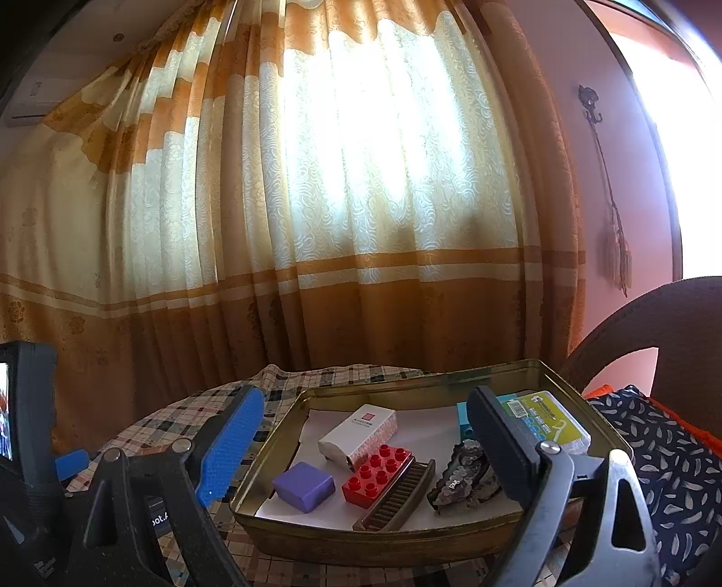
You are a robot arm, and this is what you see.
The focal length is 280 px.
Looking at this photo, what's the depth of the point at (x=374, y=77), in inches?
20.2
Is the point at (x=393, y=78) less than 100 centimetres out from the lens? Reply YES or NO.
YES.
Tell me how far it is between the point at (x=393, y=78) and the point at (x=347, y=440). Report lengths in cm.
72.1
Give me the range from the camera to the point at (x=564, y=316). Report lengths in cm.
42.6
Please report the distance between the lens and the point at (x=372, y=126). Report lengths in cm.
54.4
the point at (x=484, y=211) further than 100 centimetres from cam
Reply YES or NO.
NO.
